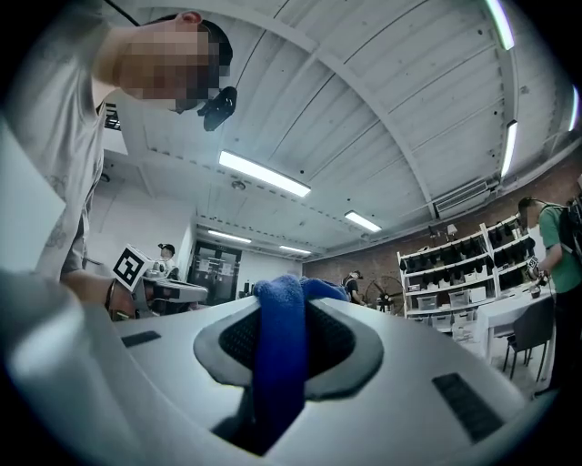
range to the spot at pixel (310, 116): 1.27 m
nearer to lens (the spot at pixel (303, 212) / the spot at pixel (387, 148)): the spot at pixel (387, 148)
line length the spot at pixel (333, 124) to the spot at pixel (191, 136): 1.83 m
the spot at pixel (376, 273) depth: 3.68 m
